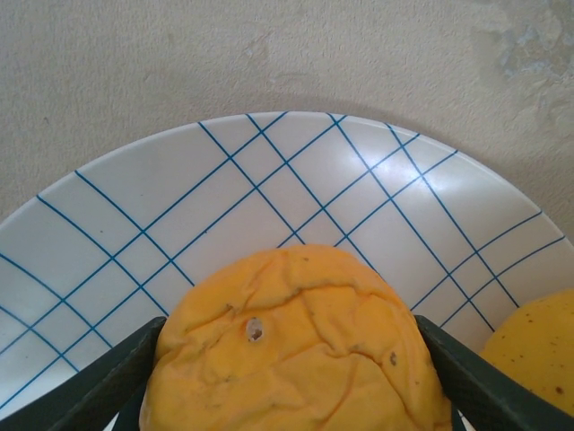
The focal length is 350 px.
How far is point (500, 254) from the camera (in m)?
0.122
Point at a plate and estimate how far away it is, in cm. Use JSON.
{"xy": [102, 253], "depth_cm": 10.6}
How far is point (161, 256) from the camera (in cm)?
10.9
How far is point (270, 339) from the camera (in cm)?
7.6
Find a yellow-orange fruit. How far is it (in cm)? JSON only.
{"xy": [293, 338], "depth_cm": 7.5}
